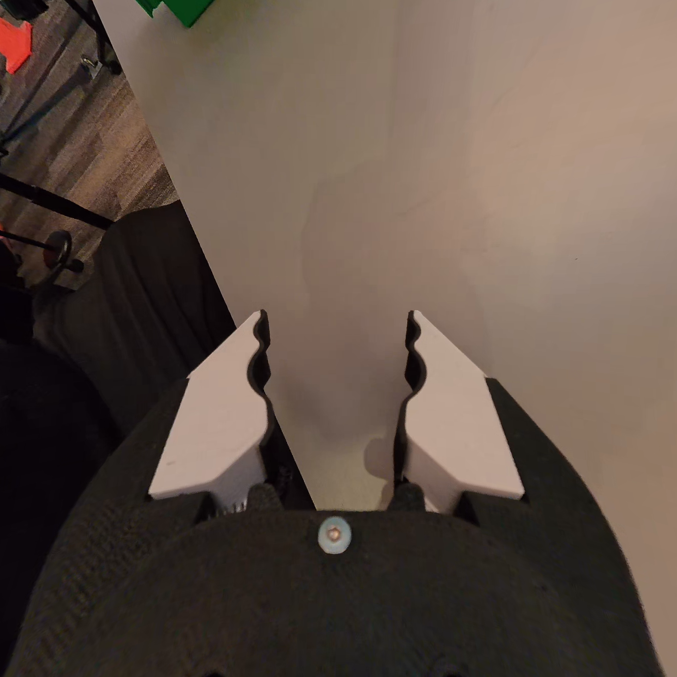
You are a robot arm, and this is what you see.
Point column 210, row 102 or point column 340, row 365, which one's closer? point column 340, row 365
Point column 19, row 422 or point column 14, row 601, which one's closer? point column 14, row 601
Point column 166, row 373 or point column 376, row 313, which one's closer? point column 376, row 313
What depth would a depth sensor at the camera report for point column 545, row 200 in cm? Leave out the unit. 14.8
